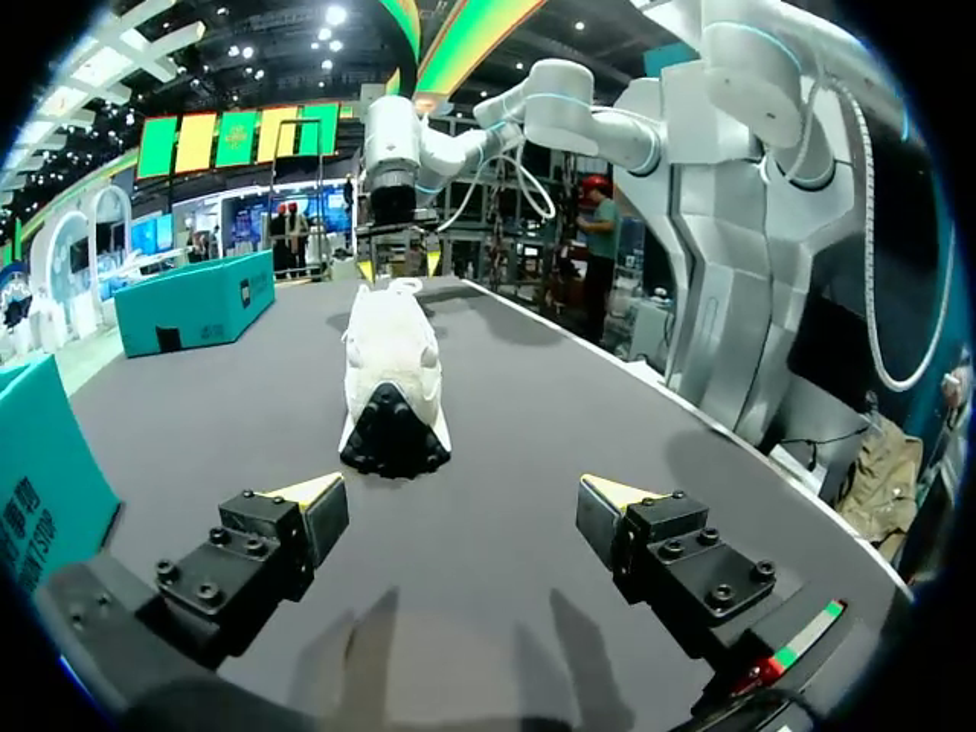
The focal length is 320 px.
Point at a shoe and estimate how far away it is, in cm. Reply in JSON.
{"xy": [394, 435], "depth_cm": 21.7}
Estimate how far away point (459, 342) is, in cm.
52.0
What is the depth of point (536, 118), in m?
0.450
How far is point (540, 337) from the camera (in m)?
0.577
